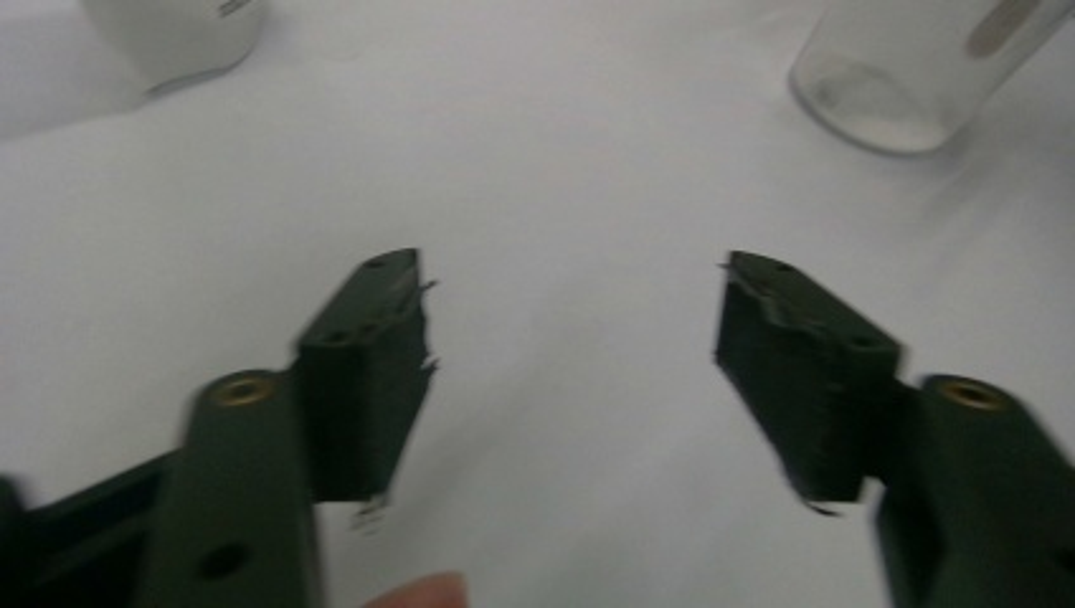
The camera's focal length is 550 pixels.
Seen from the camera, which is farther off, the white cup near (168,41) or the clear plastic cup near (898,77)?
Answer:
The clear plastic cup is further away.
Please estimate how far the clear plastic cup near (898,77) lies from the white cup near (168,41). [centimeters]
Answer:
approx 27.3 centimeters
